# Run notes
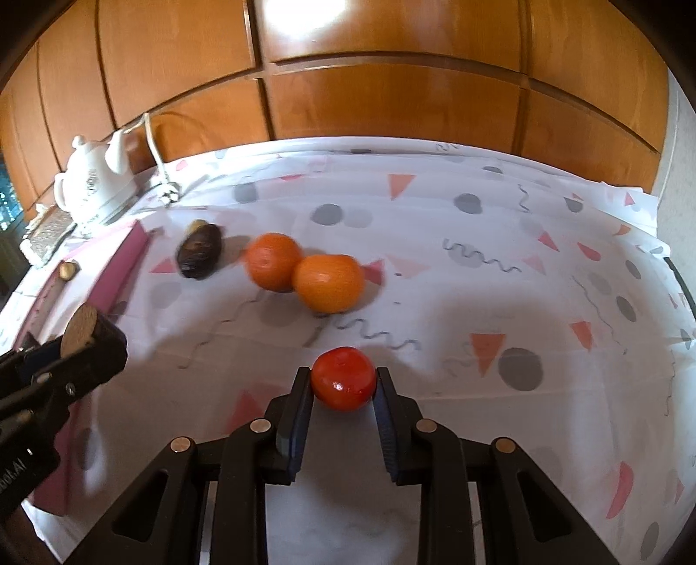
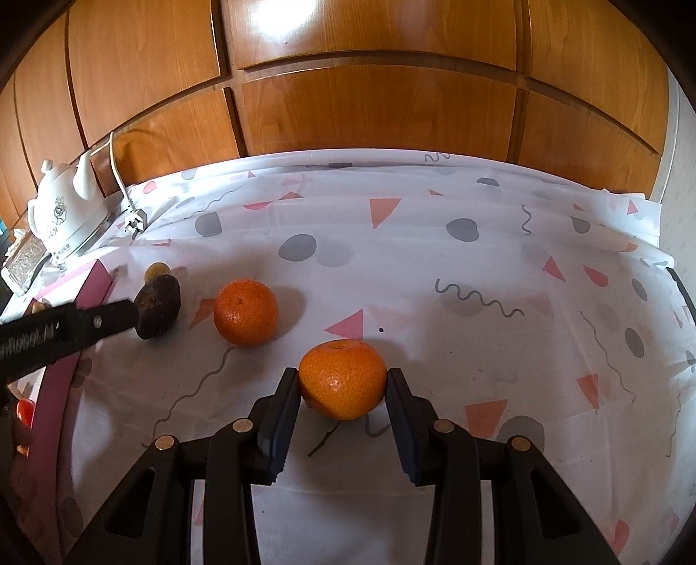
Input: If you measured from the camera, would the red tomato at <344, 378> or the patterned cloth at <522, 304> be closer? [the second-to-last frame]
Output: the red tomato
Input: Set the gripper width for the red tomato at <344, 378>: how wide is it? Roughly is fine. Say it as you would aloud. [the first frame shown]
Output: three centimetres
